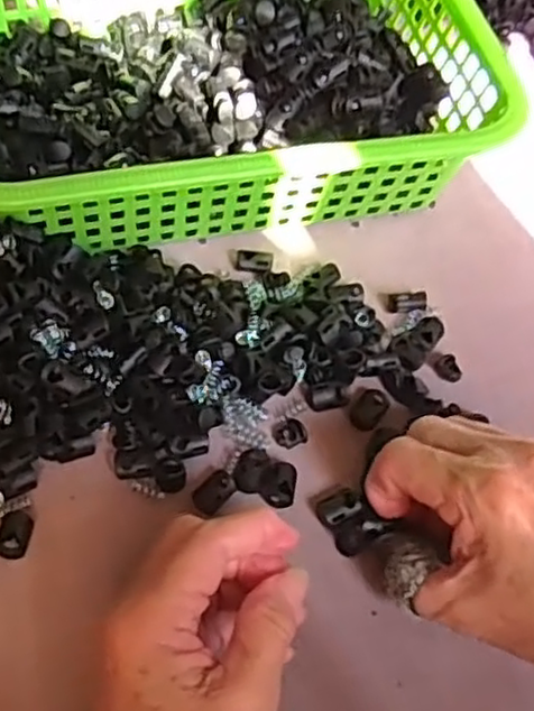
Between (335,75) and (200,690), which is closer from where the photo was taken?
(200,690)

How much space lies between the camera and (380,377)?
39.8 centimetres

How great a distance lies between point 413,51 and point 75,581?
0.37m

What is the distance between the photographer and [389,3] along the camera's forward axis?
51.0cm

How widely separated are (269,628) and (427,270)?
0.24m

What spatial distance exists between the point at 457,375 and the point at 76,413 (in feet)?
0.64

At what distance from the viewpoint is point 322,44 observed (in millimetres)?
450

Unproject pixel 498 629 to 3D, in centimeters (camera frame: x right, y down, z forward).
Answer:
(8.7, 10.3, 29.2)

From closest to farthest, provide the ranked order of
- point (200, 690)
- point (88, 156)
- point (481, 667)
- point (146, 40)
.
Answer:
point (200, 690)
point (481, 667)
point (88, 156)
point (146, 40)

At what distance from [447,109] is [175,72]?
15.7 centimetres

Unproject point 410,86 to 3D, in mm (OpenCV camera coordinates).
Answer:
(82, -154, 464)

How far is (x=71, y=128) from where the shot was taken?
40.6 cm

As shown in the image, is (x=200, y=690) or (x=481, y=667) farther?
(x=481, y=667)

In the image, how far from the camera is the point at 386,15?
1.678 ft

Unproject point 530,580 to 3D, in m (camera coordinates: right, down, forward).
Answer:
(0.095, 0.082, 0.282)

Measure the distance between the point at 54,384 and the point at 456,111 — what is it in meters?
0.27

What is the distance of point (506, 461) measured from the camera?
289mm

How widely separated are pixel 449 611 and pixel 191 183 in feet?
0.75

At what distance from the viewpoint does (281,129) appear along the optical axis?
0.43 m

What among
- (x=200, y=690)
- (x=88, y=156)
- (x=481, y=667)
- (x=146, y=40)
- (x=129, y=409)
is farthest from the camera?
(x=146, y=40)

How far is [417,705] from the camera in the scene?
0.32 m

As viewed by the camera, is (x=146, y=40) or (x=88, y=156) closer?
(x=88, y=156)

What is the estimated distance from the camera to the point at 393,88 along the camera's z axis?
0.47m
